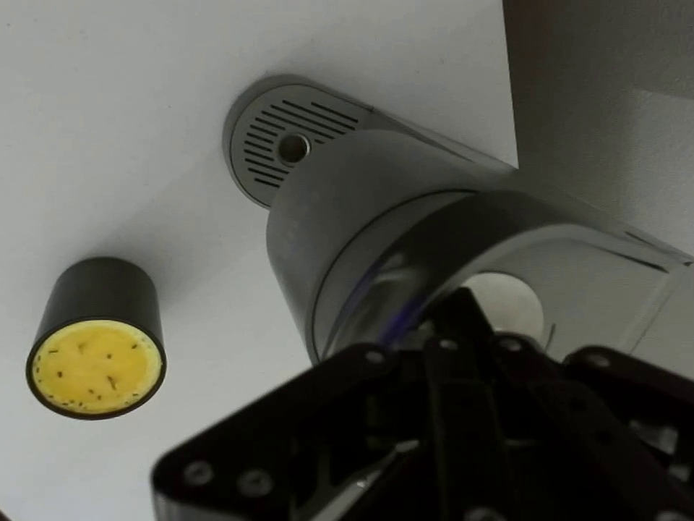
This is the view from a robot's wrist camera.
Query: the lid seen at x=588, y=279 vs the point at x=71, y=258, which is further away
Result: the point at x=71, y=258
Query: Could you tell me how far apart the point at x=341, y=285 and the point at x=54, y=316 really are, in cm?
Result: 27.6 cm
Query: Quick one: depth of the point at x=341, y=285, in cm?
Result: 18.2 cm
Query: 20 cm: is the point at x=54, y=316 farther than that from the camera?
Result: yes
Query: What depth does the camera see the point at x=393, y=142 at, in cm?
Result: 24.6 cm
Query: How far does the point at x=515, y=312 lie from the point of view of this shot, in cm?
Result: 19.4 cm
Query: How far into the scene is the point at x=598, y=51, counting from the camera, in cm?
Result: 63.2 cm
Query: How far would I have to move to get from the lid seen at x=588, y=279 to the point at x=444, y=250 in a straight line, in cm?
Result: 7.2 cm
